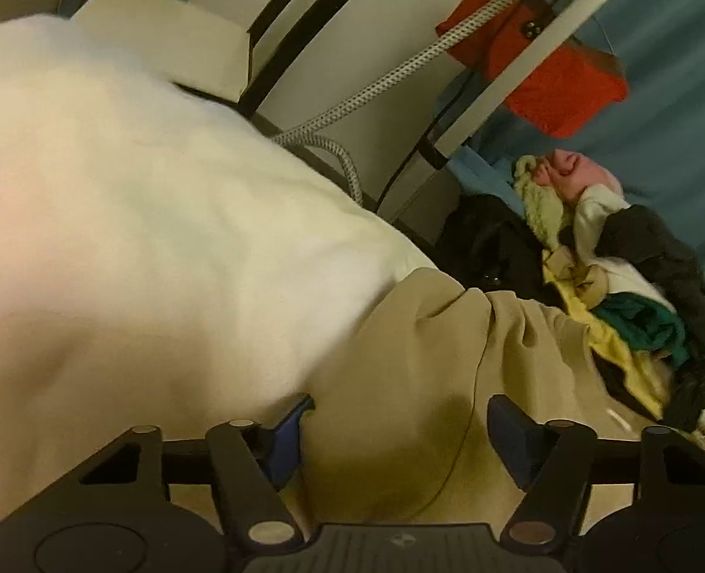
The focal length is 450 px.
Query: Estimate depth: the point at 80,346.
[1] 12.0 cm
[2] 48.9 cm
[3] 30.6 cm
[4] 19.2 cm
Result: [1] 12.0 cm
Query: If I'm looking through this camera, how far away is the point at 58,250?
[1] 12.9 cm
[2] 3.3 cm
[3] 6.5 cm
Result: [1] 12.9 cm
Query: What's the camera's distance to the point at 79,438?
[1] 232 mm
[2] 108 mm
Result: [2] 108 mm
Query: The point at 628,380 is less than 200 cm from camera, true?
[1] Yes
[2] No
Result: [1] Yes
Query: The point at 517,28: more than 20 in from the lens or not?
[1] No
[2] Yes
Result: [2] Yes
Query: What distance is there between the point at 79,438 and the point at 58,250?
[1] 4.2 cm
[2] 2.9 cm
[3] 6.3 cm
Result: [3] 6.3 cm
